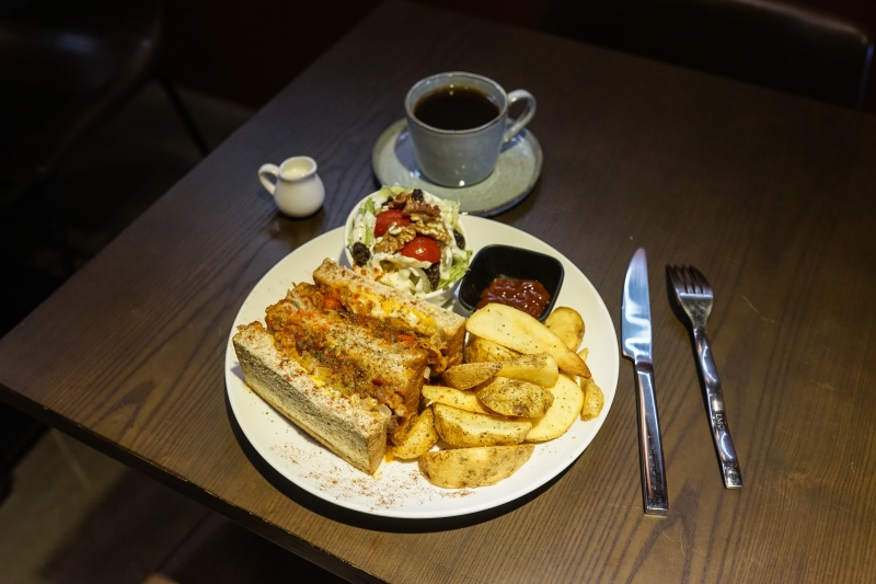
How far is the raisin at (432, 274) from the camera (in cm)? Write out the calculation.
Endpoints: (432, 263), (432, 290)
Real size ≈ 2.0 cm
Size in pixels = 290 − 263 = 27 px
Focal length ≈ 720 px
Depth = focal length × real size / size in pixels = 720 × 2.0 / 27 = 53.3 cm
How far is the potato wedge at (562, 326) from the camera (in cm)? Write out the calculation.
Endpoints: (551, 312), (582, 341)
Real size ≈ 2.9 cm
Size in pixels = √((582 − 551)² + (341 − 312)²) = 42 px
Depth = focal length × real size / size in pixels = 720 × 2.9 / 42 = 49.7 cm
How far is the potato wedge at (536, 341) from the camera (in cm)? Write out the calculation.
Endpoints: (466, 321), (590, 373)
Real size ≈ 8.8 cm
Size in pixels = √((590 − 466)² + (373 − 321)²) = 134 px
Depth = focal length × real size / size in pixels = 720 × 8.8 / 134 = 47.3 cm
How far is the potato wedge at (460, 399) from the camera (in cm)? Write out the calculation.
Endpoints: (424, 399), (488, 409)
Real size ≈ 4.1 cm
Size in pixels = √((488 − 424)² + (409 − 399)²) = 65 px
Depth = focal length × real size / size in pixels = 720 × 4.1 / 65 = 45.4 cm
